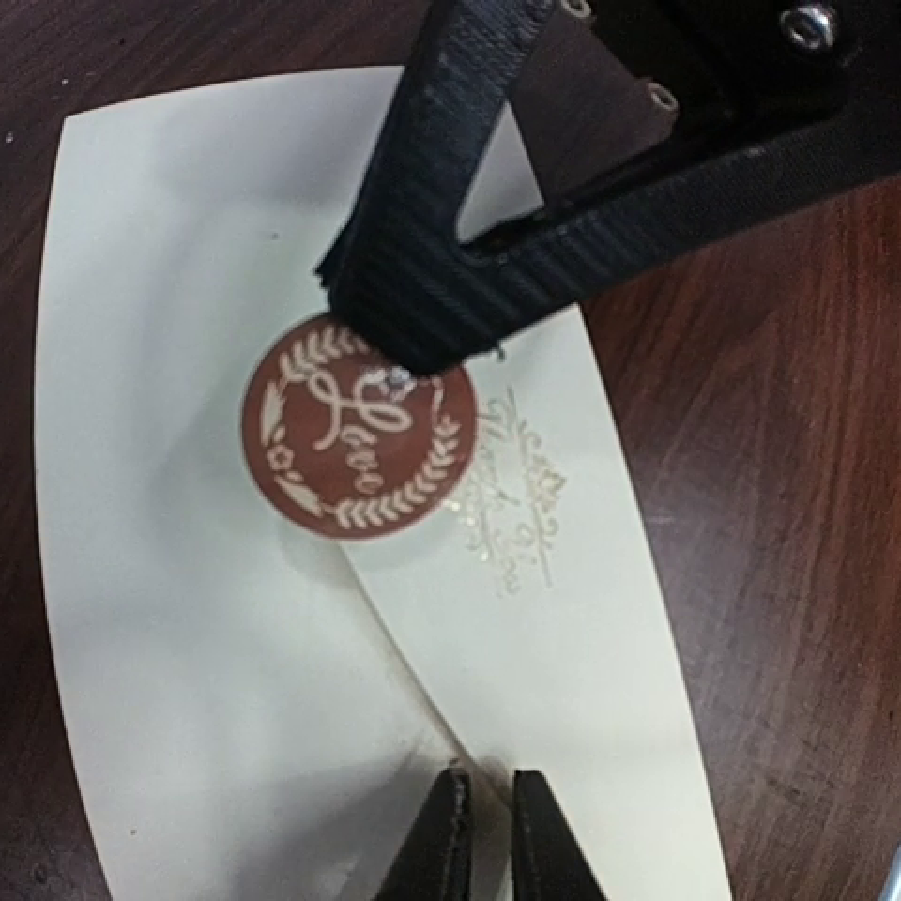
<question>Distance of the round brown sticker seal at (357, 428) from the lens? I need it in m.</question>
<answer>It's 0.074 m away.</answer>
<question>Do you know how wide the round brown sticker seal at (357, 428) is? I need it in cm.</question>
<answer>I'd estimate 2.8 cm.</answer>
